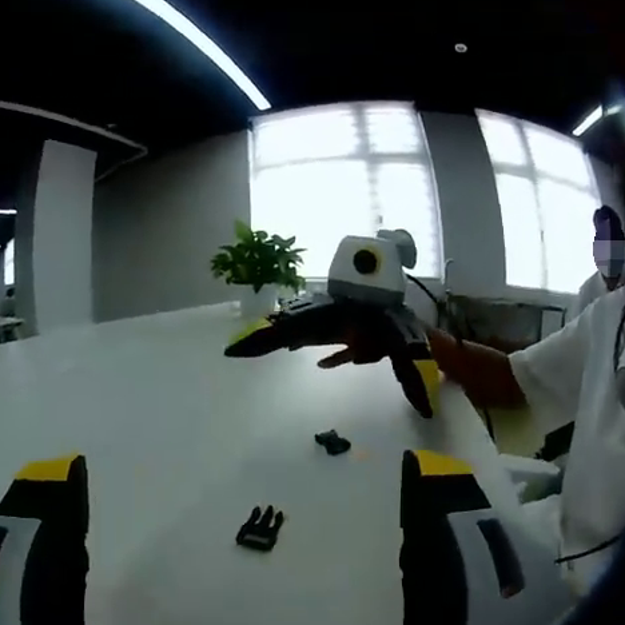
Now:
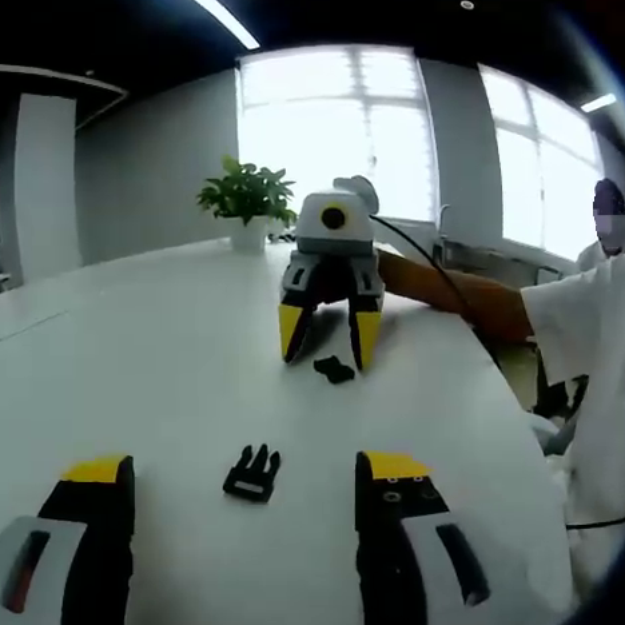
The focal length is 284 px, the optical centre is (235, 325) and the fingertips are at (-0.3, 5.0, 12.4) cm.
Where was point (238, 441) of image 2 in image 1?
[247, 502]
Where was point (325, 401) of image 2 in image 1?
[325, 467]
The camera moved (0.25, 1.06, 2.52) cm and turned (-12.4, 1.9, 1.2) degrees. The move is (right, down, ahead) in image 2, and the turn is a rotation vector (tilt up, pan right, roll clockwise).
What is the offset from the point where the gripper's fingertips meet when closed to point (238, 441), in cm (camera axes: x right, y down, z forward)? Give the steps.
Same point in image 1: (247, 502)
Lens distortion: too large to triangulate
Depth by eye ≈ 14.3 cm
Right of the camera ≈ 0.2 cm
Down from the camera ≈ 6.2 cm
Offset = (right, down, depth) - fingertips = (0.2, 6.2, 14.3) - (-0.3, 5.0, 12.4) = (0.5, 1.2, 1.9) cm
Between the fingers? no
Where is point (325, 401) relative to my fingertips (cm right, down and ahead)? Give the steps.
Same point in image 1: (325, 467)
Lens distortion: too large to triangulate
Depth by eye ≈ 17.0 cm
Right of the camera ≈ 5.7 cm
Down from the camera ≈ 4.8 cm
Offset = (right, down, depth) - fingertips = (5.7, 4.8, 17.0) - (-0.3, 5.0, 12.4) = (6.0, -0.2, 4.6) cm
Between the fingers? no
